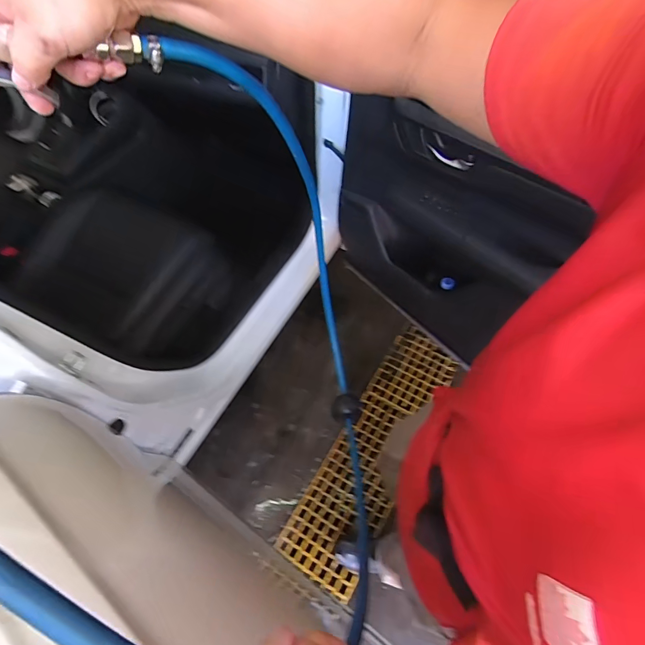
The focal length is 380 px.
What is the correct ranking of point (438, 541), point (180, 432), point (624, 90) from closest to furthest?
point (624, 90), point (438, 541), point (180, 432)

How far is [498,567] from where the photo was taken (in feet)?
0.985

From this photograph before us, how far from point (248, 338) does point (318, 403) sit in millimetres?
530

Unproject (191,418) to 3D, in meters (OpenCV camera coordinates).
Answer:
(-0.371, 0.274, 1.088)

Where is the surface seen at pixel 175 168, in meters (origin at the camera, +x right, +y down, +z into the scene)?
(-0.550, -0.574, 1.433)

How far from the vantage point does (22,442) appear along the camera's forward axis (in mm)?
472

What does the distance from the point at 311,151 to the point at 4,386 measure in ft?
3.583

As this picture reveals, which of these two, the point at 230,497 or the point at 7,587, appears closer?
the point at 7,587

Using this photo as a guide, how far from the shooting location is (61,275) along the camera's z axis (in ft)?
3.821

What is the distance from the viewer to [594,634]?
0.197 m

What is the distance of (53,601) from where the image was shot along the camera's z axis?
169mm

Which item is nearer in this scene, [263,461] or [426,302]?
[426,302]

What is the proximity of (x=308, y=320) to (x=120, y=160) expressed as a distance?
0.920 metres

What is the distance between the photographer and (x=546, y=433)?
0.243 metres

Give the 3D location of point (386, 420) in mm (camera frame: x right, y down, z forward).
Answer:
(249, 383, 1501)

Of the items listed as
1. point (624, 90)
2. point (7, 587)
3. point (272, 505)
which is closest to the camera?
point (7, 587)

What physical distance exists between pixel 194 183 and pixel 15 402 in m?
1.165

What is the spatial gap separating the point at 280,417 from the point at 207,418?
443mm

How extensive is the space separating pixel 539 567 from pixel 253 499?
1.278m

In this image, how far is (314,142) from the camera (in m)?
1.292

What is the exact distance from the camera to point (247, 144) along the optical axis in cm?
137.5

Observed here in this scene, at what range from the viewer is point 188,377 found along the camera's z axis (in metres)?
1.052

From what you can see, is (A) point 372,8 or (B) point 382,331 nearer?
(A) point 372,8
